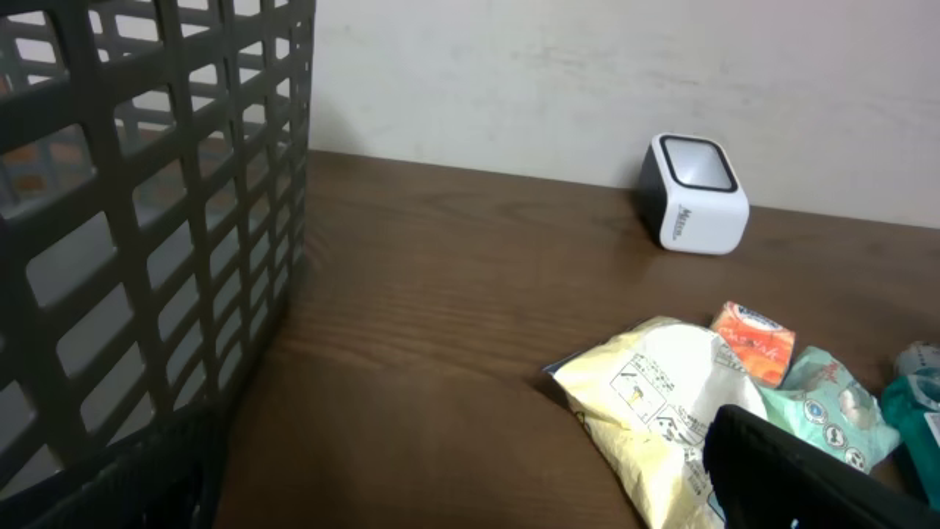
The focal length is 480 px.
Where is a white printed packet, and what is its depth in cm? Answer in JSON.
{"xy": [648, 384], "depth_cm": 27.3}
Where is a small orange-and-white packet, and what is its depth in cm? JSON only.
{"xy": [758, 338], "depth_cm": 33.8}
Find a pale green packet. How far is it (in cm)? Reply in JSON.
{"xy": [824, 409], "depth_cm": 27.5}
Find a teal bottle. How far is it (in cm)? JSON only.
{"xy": [912, 394], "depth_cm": 30.7}
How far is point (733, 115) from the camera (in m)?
0.549
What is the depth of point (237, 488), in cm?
23.4
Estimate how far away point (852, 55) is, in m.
0.514
